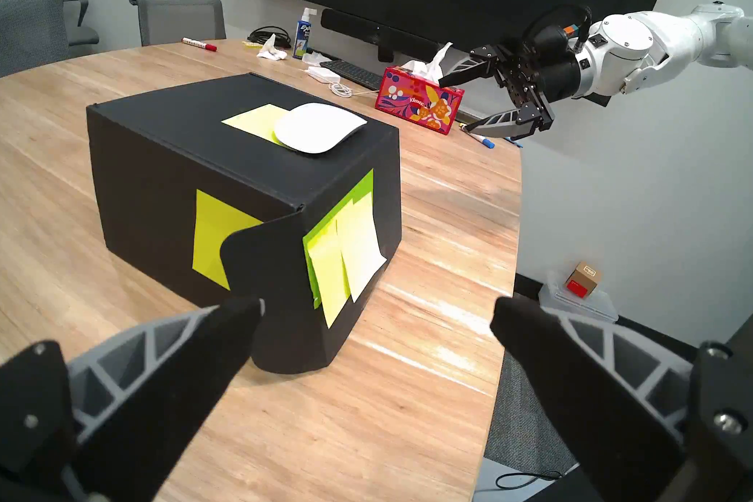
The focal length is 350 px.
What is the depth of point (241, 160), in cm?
25.0
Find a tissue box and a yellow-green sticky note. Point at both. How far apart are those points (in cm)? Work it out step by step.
Tissue box: at (407, 96), depth ≈ 97.8 cm
Yellow-green sticky note: at (218, 220), depth ≈ 25.2 cm
Gap in the image plane ≈ 38.1 cm
Depth gap = 97.8 − 25.2 = 72.6 cm
Total distance = √(gap in the image plane² + depth gap²) = √(38.1² + 72.6²) = 82.0 cm
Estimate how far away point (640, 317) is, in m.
1.583
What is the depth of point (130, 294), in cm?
29.8
